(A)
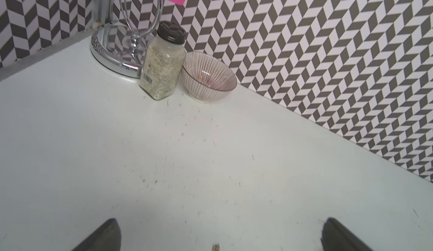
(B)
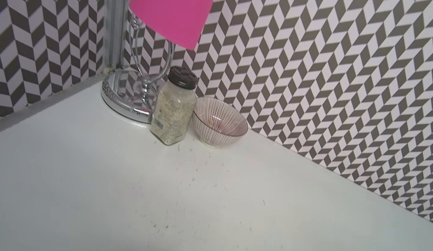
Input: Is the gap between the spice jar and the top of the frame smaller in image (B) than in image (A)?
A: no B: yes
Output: A
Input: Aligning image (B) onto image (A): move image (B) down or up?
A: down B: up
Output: B
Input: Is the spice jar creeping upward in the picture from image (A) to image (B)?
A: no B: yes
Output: A
